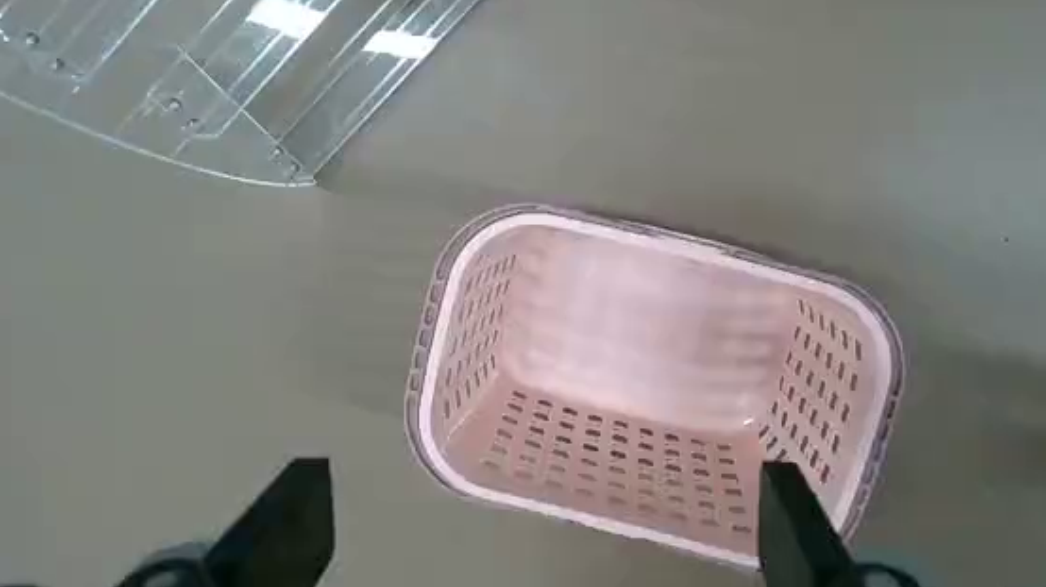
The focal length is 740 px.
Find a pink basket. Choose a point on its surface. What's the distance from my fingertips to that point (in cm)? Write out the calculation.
Where the fingertips would meet: pixel (549, 472), depth ≈ 15.6 cm
Pink basket: pixel (612, 370), depth ≈ 63.0 cm
Forward = object depth − fingertip depth = 63.0 − 15.6 = 47.4 cm
Right of the fingertips ≈ 2.9 cm
Down from the fingertips ≈ 6.6 cm
Distance = √(forward² + right² + down²) = √(47.4² + 2.9² + 6.6²) = 47.9 cm
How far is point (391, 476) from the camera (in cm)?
65.9
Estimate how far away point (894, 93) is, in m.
0.598
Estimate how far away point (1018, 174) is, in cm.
60.2
